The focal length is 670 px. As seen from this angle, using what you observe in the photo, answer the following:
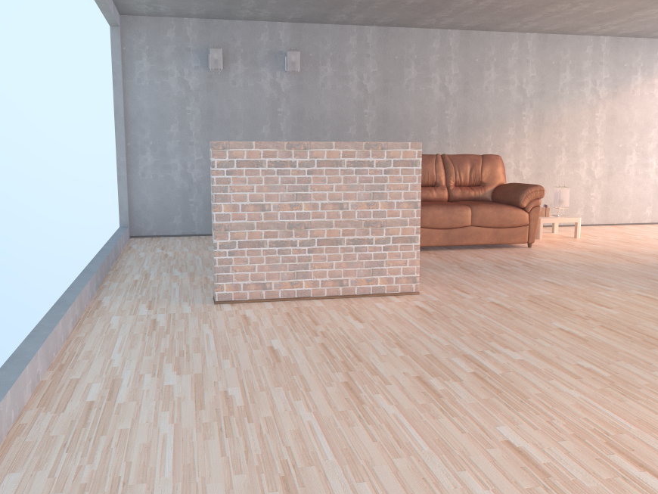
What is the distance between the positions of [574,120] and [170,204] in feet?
17.3

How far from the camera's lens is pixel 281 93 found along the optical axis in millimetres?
7919

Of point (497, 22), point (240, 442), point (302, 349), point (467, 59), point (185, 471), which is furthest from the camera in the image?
point (467, 59)

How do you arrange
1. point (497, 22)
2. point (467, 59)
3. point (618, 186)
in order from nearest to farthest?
1. point (497, 22)
2. point (467, 59)
3. point (618, 186)

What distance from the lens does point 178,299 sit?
455 cm

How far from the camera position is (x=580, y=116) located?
8.76 meters

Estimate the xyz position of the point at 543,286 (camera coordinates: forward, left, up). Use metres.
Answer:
(4.98, -1.60, -0.29)

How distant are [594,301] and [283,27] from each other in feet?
16.4

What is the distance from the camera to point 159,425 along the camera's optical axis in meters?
2.47

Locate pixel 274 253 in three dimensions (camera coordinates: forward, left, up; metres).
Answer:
(4.45, 0.36, -0.05)

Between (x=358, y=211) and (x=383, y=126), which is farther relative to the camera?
(x=383, y=126)

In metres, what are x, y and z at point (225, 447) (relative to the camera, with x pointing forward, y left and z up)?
(2.28, 0.35, -0.68)

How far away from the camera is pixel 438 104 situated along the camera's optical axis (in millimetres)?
8330

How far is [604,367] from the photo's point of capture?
10.2 ft

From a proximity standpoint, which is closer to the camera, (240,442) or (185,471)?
(185,471)

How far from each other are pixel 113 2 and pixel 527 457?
6210 mm

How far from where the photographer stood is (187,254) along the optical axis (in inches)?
257

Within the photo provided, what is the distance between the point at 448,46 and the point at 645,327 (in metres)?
5.34

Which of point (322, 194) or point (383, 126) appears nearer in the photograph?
point (322, 194)

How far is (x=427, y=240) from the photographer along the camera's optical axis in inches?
264

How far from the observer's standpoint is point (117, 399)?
107 inches

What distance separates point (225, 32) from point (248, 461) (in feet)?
21.0

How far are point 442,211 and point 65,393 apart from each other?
458 centimetres
